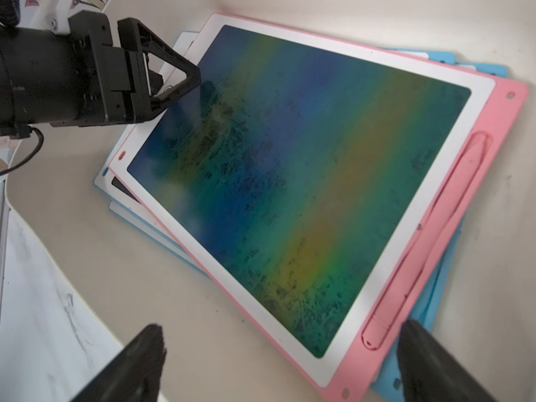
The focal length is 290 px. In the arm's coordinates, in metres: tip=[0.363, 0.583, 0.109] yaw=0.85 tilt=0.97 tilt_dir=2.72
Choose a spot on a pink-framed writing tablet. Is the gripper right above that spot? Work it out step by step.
Pink-framed writing tablet: at (299, 184)
Going straight down, the gripper lands at: (330, 340)
Error right in the image ~ -0.012 m
Error up in the image ~ 0.082 m
Image right, in the arm's axes = (cos(yaw), sin(yaw)) = (cos(0.85), sin(0.85)) = (0.660, 0.751)
Image up, in the arm's axes = (-sin(yaw), cos(yaw)) = (-0.751, 0.660)
Move = error right * image right + error up * image up = -0.012 * (0.660, 0.751) + 0.082 * (-0.751, 0.660) = (-0.070, 0.045) m
Goal = tip + move = (0.363, 0.583) + (-0.070, 0.045) = (0.293, 0.628) m
Distance to move = sqrt((-0.070)**2 + 0.045**2) = 0.083 m
Lined up (within 0.02 m)? 0.083 >= 0.02, so no
